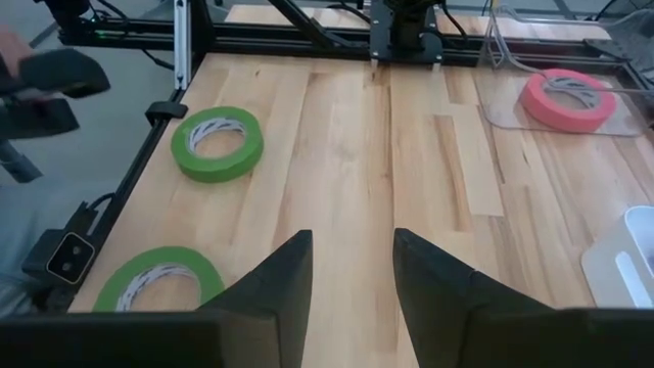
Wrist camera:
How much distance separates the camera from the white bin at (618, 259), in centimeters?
31.0 cm.
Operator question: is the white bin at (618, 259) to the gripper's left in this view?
No.
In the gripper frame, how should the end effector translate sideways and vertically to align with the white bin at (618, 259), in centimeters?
26.7 cm right, 11.8 cm down.
